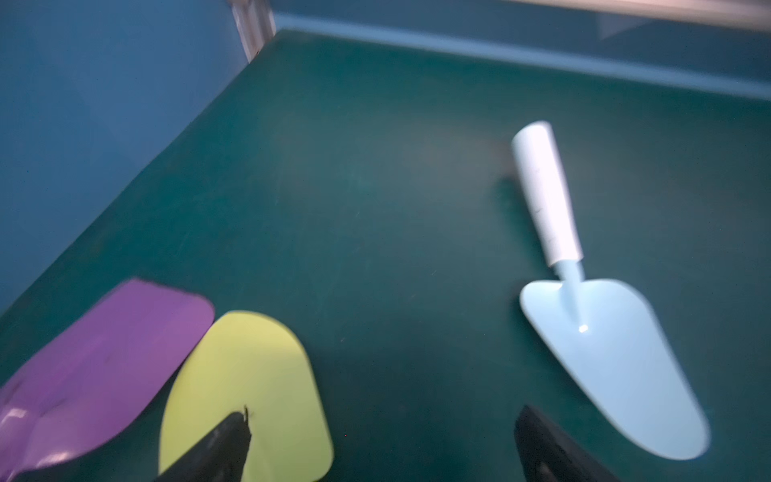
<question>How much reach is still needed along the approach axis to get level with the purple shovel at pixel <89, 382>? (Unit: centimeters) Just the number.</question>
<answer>3.5</answer>
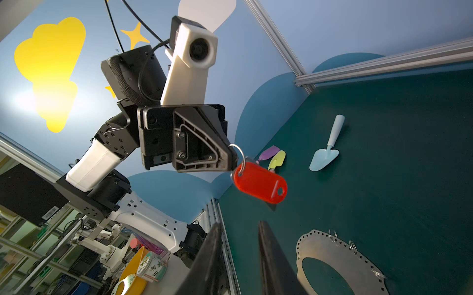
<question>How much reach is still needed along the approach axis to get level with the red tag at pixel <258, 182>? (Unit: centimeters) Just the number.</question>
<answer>3.9</answer>
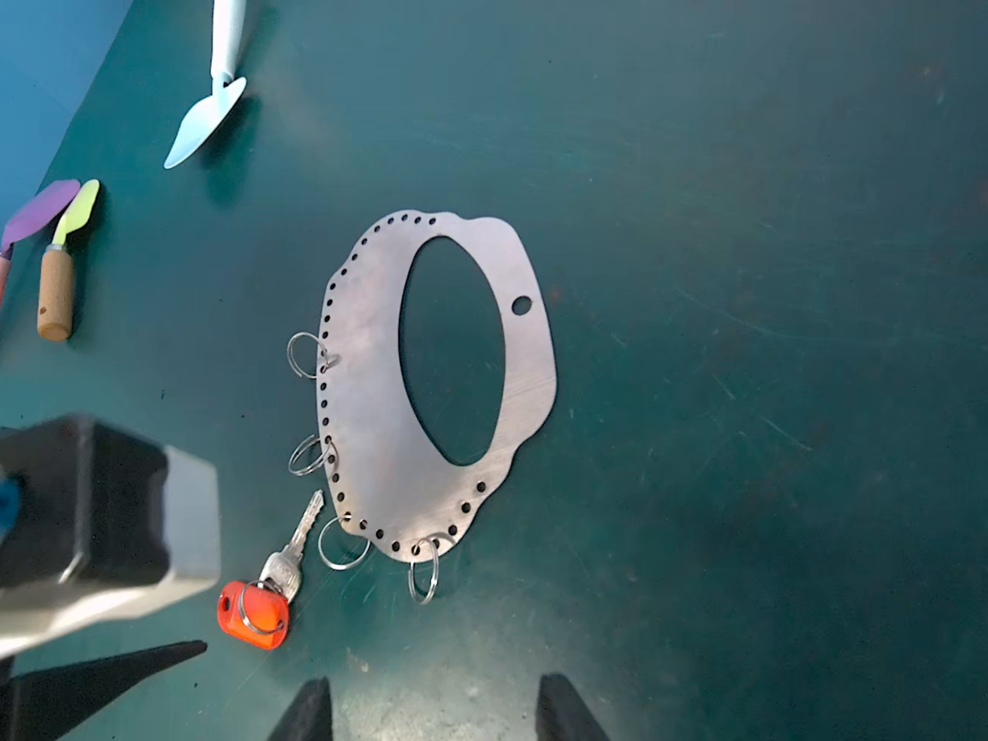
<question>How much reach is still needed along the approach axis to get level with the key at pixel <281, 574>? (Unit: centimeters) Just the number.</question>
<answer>11.7</answer>
